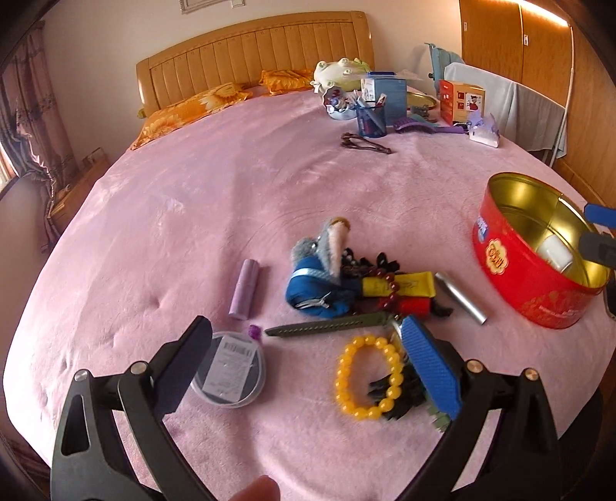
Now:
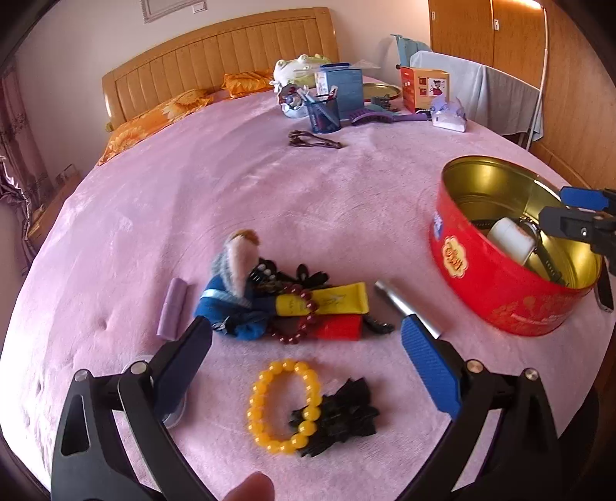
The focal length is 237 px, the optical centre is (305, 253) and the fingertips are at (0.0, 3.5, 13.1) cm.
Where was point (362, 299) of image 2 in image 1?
[430, 285]
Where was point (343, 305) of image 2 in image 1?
[417, 289]
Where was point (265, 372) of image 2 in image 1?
[350, 346]
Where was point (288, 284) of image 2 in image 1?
[372, 268]
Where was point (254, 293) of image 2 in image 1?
[342, 275]
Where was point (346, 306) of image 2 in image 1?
[419, 290]
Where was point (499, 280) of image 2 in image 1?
[530, 277]
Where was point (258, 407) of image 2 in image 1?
[345, 378]
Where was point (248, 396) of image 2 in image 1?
[333, 369]
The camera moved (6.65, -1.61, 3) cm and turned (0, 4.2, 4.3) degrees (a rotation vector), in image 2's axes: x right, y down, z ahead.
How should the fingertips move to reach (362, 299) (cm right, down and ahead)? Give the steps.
In image 1: (430, 285)
Lens distortion: too large to triangulate
Estimated depth ≈ 19.9 cm
Right of the camera ≈ 4.9 cm
Down from the camera ≈ 4.0 cm
From the fingertips = (right, down, depth) − fingertips = (4.9, 4.0, 19.9) − (0.0, 3.5, 13.1) = (4.9, 0.5, 6.8) cm
Between the fingers? no
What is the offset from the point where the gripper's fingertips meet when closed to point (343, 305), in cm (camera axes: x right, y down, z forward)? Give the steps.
In image 1: (417, 289)
Lens distortion: too large to triangulate
Estimated depth ≈ 19.7 cm
Right of the camera ≈ 3.3 cm
Down from the camera ≈ 4.5 cm
From the fingertips = (right, down, depth) − fingertips = (3.3, 4.5, 19.7) − (0.0, 3.5, 13.1) = (3.3, 1.0, 6.6) cm
Between the fingers? no
